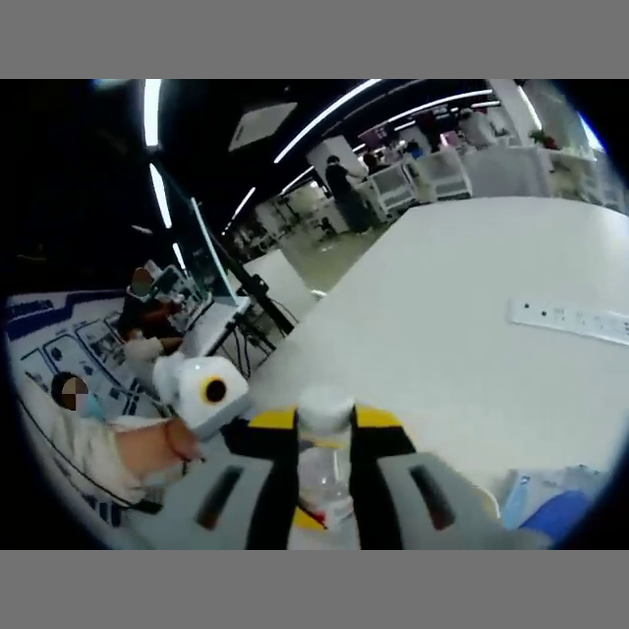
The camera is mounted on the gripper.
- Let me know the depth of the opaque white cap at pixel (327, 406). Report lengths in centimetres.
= 10
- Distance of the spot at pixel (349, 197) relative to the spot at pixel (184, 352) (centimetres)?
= 333
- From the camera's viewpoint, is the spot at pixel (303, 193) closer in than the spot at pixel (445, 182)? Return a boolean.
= false
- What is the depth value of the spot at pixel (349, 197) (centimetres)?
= 296
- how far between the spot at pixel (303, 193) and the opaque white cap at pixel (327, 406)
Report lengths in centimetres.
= 565
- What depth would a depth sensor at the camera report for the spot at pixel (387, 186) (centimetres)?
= 209
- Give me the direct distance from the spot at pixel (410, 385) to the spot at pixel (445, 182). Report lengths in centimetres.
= 231
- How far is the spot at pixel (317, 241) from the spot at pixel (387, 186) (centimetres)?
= 275
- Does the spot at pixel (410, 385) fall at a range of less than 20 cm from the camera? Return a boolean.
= false
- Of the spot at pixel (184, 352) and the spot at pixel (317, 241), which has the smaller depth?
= spot at pixel (184, 352)
